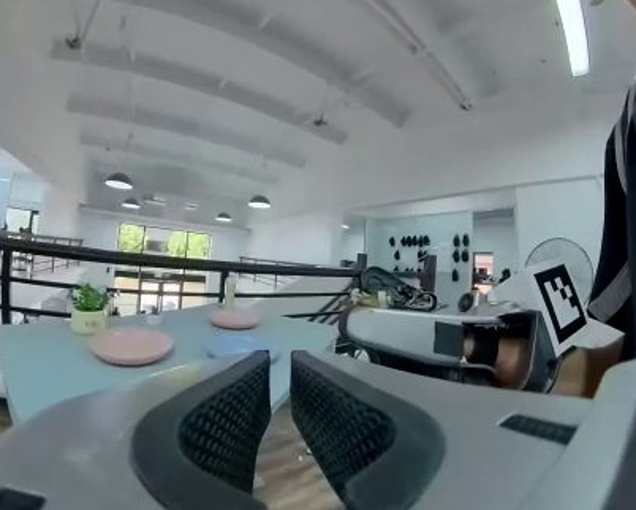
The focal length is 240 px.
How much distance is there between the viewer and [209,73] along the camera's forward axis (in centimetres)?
282.6

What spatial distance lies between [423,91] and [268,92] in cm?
246.5

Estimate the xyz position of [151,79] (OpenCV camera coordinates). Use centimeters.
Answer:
(-258.2, -279.3, 264.1)

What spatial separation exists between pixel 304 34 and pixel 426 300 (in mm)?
3166

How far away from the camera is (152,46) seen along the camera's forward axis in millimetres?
2057

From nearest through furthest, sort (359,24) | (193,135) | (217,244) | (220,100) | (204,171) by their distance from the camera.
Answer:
(359,24) < (220,100) < (193,135) < (204,171) < (217,244)

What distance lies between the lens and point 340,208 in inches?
195.55

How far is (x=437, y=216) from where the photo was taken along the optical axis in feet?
17.244

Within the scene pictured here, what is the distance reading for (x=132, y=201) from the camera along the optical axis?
528.9 cm

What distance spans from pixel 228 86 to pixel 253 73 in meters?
0.559

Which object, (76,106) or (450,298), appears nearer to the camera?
(76,106)

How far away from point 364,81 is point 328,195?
2.626m

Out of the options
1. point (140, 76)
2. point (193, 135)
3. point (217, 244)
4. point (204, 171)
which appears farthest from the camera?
point (217, 244)

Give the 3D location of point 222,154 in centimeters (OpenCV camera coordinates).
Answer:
(-229.3, -245.6, 518.4)

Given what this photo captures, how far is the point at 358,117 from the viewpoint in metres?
3.979

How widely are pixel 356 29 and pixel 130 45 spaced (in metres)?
2.981

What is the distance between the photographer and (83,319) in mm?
531

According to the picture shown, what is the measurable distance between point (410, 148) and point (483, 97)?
140.5cm

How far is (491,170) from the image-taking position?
2.788 m

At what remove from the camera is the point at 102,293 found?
0.577 m

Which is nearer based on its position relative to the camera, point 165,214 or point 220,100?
point 220,100

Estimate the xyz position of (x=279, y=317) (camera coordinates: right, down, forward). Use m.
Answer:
(-0.206, 0.345, 1.282)

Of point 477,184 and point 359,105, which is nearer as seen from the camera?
point 477,184
